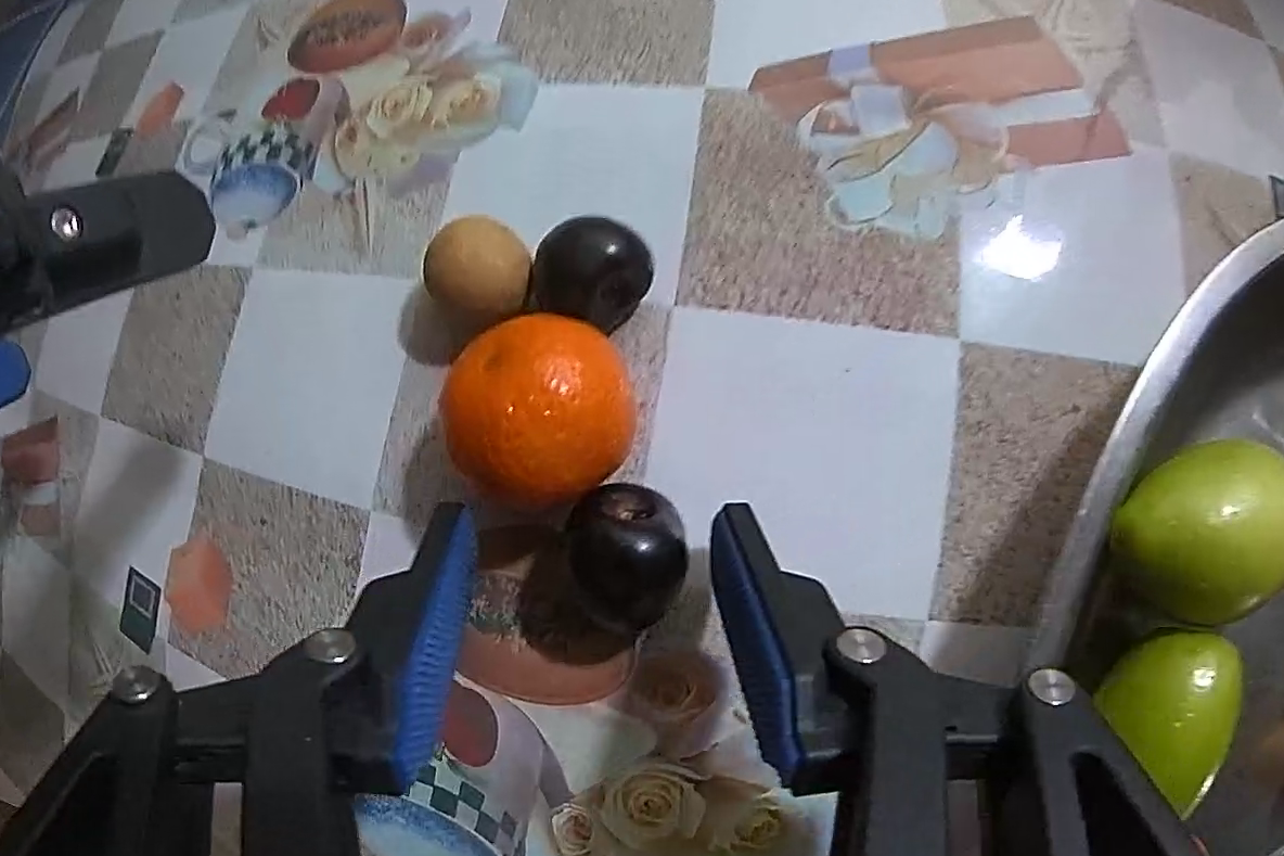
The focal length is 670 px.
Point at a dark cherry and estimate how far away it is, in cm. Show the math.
Location: (623, 533)
Endpoints: (571, 575), (684, 539)
Size in pixels = sqrt((684 - 571)^2 + (575 - 539)^2) = 119 px
Actual size: about 2.2 cm
Distance from the camera = focal length * actual size / size in pixels = 670 * 2.2 / 119 = 12.4 cm
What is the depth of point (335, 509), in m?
0.161
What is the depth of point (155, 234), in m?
0.093
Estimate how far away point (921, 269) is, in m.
0.138
